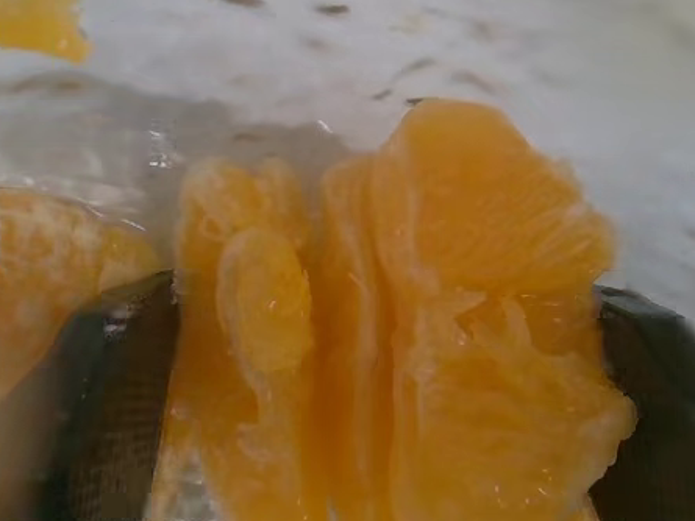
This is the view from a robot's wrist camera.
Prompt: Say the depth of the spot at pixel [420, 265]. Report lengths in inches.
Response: 3.1 inches

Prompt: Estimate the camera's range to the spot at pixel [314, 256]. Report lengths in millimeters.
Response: 91 millimeters

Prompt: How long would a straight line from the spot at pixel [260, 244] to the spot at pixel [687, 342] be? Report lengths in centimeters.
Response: 5.6 centimeters

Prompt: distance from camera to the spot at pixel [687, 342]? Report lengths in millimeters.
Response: 79 millimeters

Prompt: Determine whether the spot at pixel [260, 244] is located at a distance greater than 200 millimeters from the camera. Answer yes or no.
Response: no

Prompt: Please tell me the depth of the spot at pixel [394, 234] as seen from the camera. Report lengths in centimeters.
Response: 8.2 centimeters

